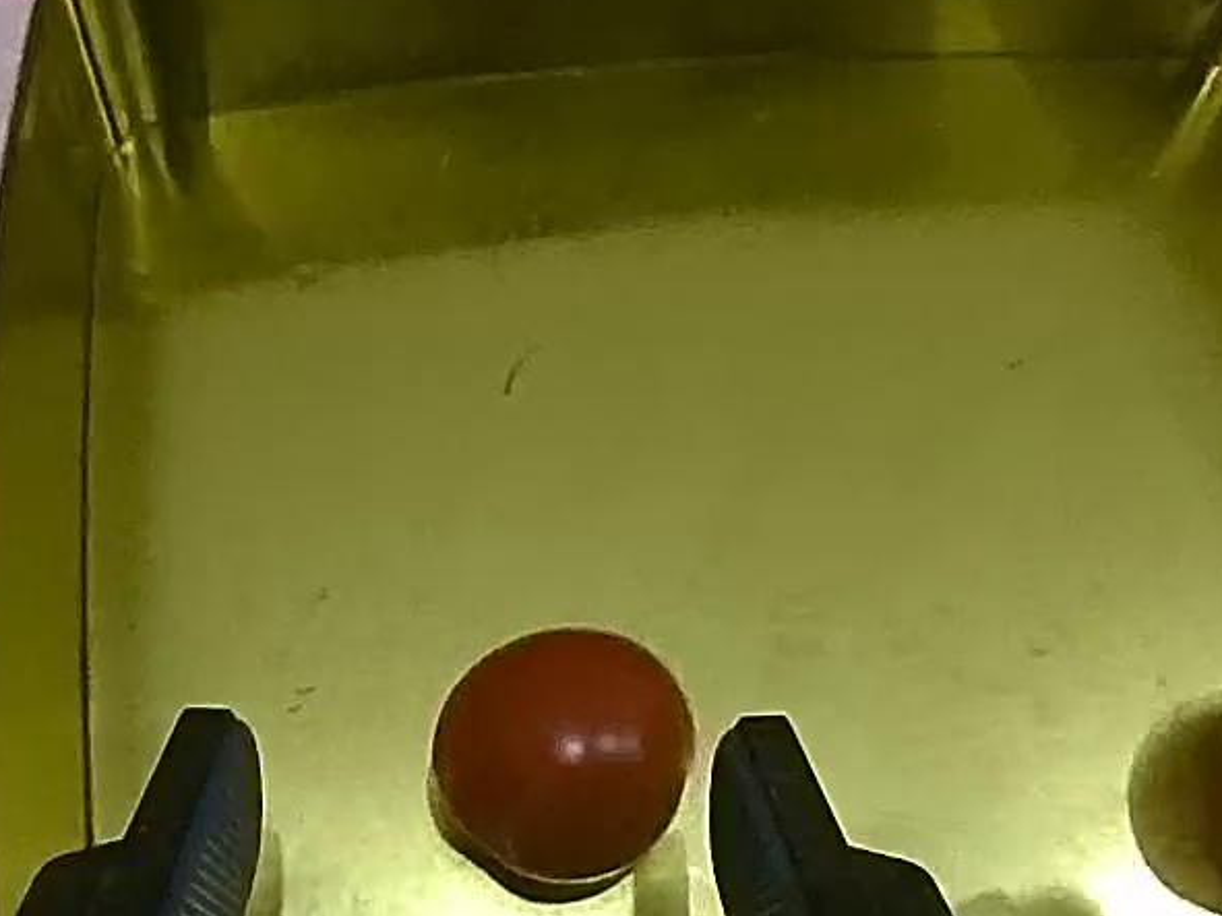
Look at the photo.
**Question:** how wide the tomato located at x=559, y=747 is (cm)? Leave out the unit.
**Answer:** 3.1

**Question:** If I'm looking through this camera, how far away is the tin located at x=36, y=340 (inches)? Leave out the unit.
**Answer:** 6.2

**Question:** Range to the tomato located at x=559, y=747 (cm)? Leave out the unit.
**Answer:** 14.0

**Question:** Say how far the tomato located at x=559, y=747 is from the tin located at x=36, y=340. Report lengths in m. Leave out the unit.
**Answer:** 0.083

